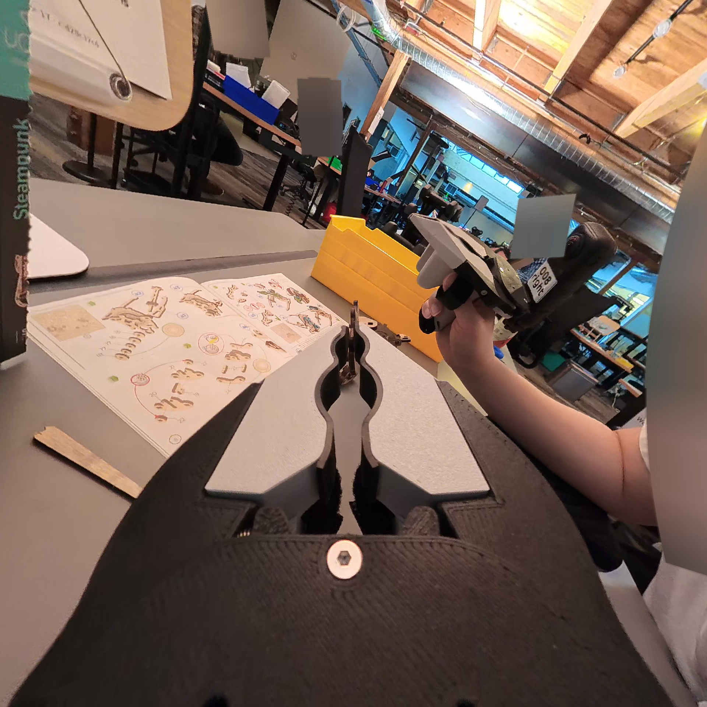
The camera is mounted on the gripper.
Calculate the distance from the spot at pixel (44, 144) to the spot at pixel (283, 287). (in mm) 2719 mm
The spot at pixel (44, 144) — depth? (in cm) 191.1 cm
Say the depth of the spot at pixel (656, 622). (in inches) 11.0 in
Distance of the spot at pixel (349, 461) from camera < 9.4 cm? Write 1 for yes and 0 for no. 0
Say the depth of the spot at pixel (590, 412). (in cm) 374.1 cm
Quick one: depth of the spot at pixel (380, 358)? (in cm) 10.7 cm
